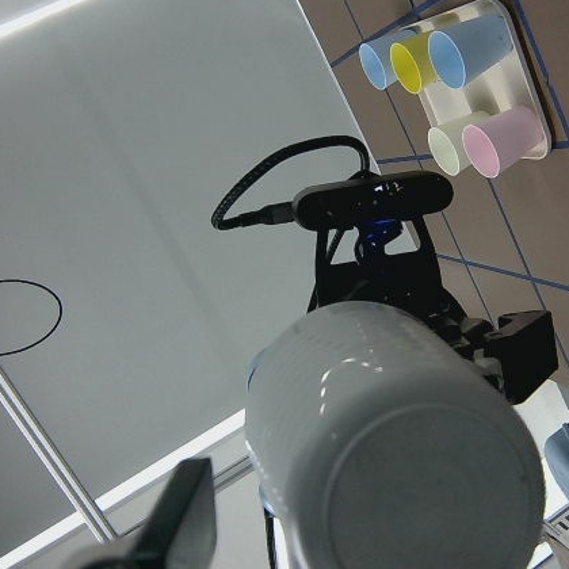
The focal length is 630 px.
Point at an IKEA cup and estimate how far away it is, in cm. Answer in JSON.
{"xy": [503, 138], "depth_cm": 78.6}
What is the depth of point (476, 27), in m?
0.759
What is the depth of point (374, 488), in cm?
15.5
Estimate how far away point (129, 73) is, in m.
1.567
